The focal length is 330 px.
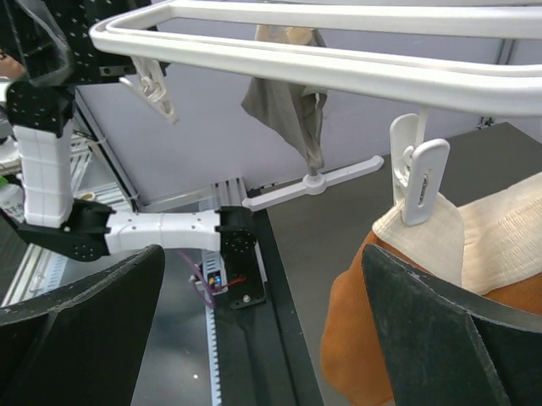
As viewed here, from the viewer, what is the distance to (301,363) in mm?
545

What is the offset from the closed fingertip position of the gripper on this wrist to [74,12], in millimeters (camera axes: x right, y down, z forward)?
(-181, -203, 160)

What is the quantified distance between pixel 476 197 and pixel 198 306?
2.108 feet

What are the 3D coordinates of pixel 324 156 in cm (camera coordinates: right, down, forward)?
(15.4, -14.2, 95.0)

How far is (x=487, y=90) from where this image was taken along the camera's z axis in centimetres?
12.9

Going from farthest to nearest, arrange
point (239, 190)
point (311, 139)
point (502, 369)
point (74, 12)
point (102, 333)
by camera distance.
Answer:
point (239, 190)
point (311, 139)
point (74, 12)
point (102, 333)
point (502, 369)

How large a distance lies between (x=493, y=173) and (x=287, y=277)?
54.8 centimetres

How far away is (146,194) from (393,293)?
0.886 meters

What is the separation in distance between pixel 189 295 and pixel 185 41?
559mm

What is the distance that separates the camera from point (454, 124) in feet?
3.114

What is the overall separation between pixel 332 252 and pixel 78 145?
105.3 centimetres

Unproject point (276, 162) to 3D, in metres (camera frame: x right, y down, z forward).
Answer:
(0.016, -0.120, 0.929)

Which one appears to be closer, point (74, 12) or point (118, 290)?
point (118, 290)

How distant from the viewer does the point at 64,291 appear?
0.297 ft

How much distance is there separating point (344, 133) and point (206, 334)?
2.040 ft

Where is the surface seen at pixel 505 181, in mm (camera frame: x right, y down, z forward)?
(536, -56, 750)

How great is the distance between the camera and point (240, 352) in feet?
1.871

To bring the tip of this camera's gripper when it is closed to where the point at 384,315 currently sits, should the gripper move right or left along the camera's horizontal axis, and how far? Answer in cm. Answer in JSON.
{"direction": "right", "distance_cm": 4.5}

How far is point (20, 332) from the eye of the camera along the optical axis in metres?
0.062

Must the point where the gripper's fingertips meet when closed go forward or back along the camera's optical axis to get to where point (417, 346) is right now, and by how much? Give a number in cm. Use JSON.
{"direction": "back", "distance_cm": 5.3}

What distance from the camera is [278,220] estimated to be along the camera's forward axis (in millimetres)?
792

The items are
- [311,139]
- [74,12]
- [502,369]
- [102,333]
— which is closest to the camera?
[502,369]

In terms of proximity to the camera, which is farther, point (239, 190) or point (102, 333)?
point (239, 190)

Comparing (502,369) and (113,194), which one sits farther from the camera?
(113,194)

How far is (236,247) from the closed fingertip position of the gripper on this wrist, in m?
0.463

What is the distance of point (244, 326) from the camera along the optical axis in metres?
0.604

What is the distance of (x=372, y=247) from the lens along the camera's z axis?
14.0 centimetres
